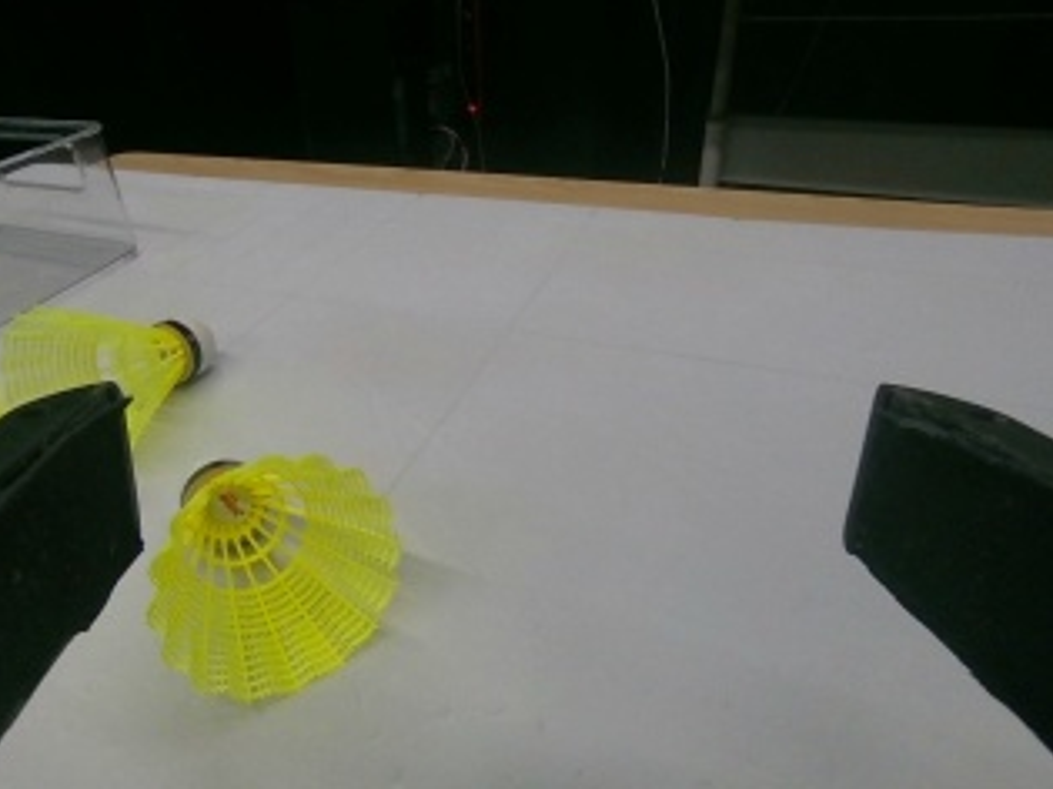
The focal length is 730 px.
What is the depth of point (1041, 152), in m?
1.290
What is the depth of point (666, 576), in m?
0.206
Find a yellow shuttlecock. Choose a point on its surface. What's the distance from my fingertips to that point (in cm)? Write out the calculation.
Where the fingertips would meet: at (487, 429), depth ≈ 11.2 cm
Yellow shuttlecock: at (275, 563), depth ≈ 21.4 cm
Forward = object depth − fingertip depth = 21.4 − 11.2 = 10.2 cm
Right of the fingertips ≈ -5.4 cm
Down from the fingertips ≈ 4.5 cm
Straight-line distance = √(forward² + right² + down²) = √(10.2² + (-5.4)² + 4.5²) = 12.4 cm
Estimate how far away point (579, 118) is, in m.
1.620
